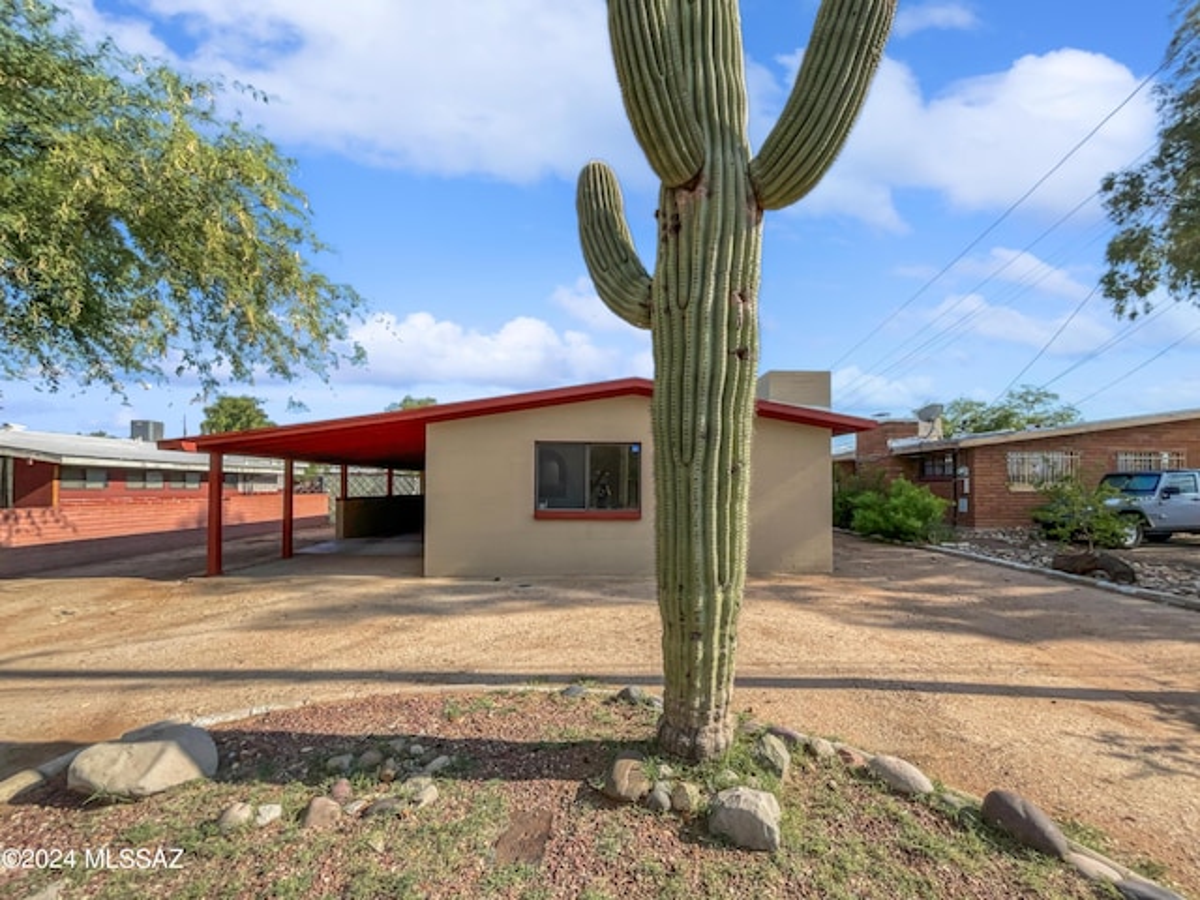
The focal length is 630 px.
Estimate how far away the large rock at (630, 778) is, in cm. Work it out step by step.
Edges: (628, 754), (628, 802)
True size: about 21.4 cm
Apparent size = 802 - 754 = 48 px
Depth = focal length * true size / apparent size = 630 * 21.4 / 48 = 280.9 cm
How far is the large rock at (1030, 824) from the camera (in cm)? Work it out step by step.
Edges: (984, 797), (1069, 850)
True size: about 41.2 cm
Apparent size = sqrt((1069 - 984)^2 + (850 - 797)^2) = 100 px
Depth = focal length * true size / apparent size = 630 * 41.2 / 100 = 259.6 cm
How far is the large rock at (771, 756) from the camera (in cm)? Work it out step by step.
Edges: (766, 733), (785, 780)
True size: about 24.7 cm
Apparent size = sqrt((785 - 766)^2 + (780 - 733)^2) = 51 px
Depth = focal length * true size / apparent size = 630 * 24.7 / 51 = 305.1 cm
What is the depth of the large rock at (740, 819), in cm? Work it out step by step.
Edges: (708, 818), (781, 818)
True size: about 29.4 cm
Apparent size = 781 - 708 = 73 px
Depth = focal length * true size / apparent size = 630 * 29.4 / 73 = 253.7 cm
